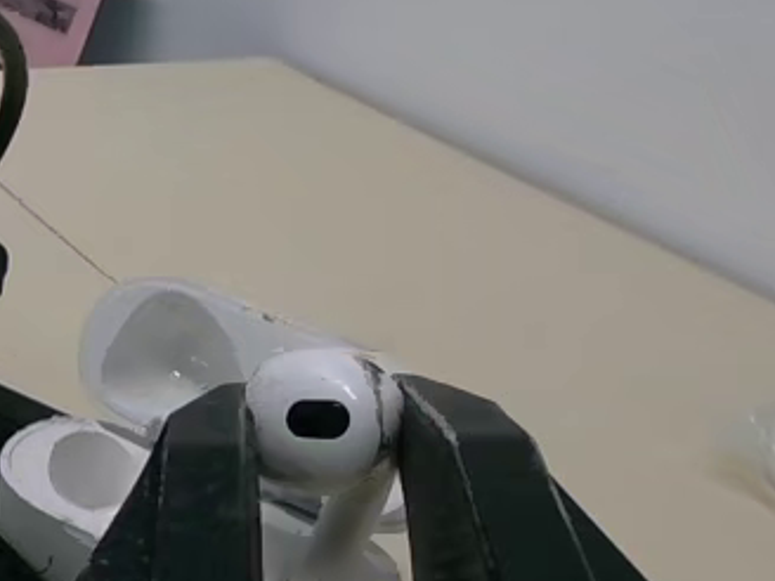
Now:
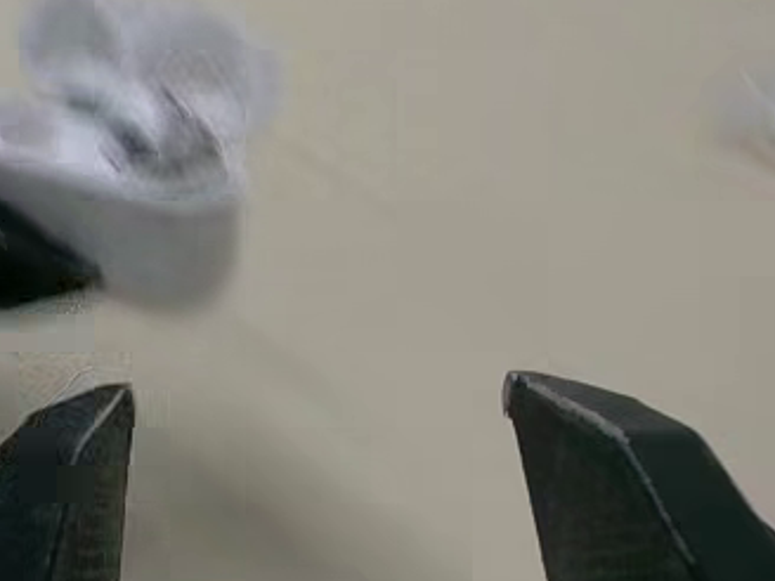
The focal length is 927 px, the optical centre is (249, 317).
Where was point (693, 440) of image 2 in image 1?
on the gripper
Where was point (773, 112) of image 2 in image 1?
[769, 450]
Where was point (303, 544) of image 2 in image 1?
out of view
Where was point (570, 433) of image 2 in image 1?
on the gripper
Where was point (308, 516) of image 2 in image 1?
out of view
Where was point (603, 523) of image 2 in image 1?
on the gripper
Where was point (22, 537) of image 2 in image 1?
on the gripper
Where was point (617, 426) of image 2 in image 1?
on the gripper
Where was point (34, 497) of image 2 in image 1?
on the gripper
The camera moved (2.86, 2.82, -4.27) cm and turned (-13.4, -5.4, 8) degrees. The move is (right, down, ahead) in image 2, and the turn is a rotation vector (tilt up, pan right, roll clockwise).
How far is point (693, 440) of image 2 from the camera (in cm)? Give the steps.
In image 1: it moves with the camera, so can't triangulate
Depth: about 7.5 cm
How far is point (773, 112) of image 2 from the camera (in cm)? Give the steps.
In image 1: (769, 450)
Lens distortion: too large to triangulate
Depth: about 45.7 cm
